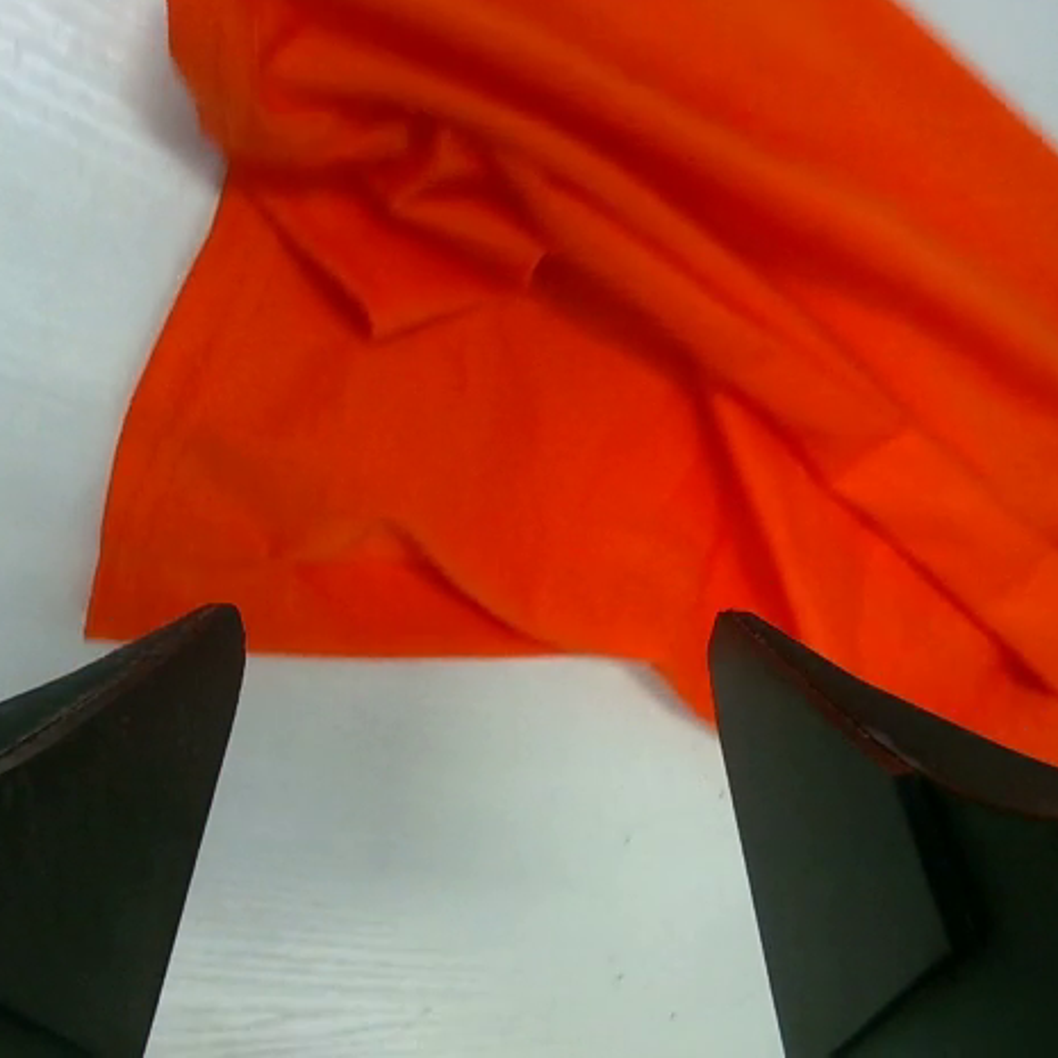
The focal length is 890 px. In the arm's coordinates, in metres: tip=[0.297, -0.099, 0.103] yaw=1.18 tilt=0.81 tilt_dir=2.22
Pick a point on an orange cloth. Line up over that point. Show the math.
Orange cloth: pixel (915, 385)
Where the gripper would land: (326, 533)
Gap right in the image ≈ 0.198 m
Gap up in the image ≈ 0.034 m
Image right, in the arm's axes = (cos(yaw), sin(yaw)) = (cos(1.18), sin(1.18)) = (0.381, 0.925)
Image up, in the arm's axes = (-sin(yaw), cos(yaw)) = (-0.925, 0.381)
Move = gap right × image right + gap up × image up = 0.198 × (0.381, 0.925) + 0.034 × (-0.925, 0.381) = (0.044, 0.196) m
New position = tip + move = (0.297, -0.099) + (0.044, 0.196) = (0.341, 0.097) m
Length of the move = √(0.044² + 0.196²) = 0.201 m
Lined up before the move (within 0.02 m)? 0.201 ≥ 0.02, so no
